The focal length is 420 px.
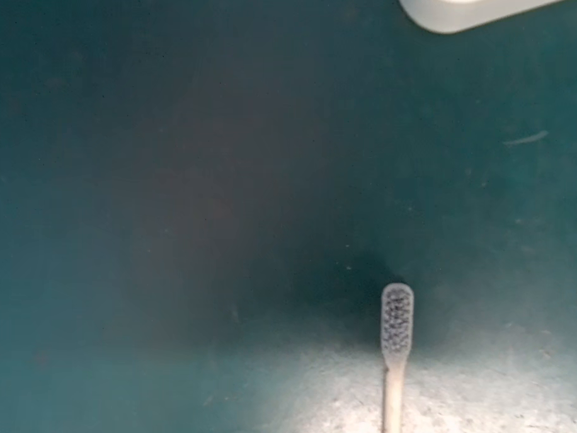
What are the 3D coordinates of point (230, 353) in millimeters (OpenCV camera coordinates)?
(-19, 45, 146)

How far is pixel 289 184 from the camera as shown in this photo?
0.456ft

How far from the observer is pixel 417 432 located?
134mm

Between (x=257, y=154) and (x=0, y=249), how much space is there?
0.095 metres

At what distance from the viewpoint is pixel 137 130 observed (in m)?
0.148

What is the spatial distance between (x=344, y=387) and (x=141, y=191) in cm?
9.1

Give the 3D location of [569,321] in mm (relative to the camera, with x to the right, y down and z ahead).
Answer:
(91, 32, 123)

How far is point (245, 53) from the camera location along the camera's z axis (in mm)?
139

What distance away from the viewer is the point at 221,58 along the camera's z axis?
0.141 meters

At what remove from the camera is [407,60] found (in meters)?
0.130

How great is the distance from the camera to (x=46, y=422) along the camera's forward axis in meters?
0.162

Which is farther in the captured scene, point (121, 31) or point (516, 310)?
point (121, 31)

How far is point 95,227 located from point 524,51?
144mm

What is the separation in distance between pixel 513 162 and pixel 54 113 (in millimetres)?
145

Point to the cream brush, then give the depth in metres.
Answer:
[393,432], 0.134 metres

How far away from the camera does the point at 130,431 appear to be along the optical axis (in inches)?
6.12
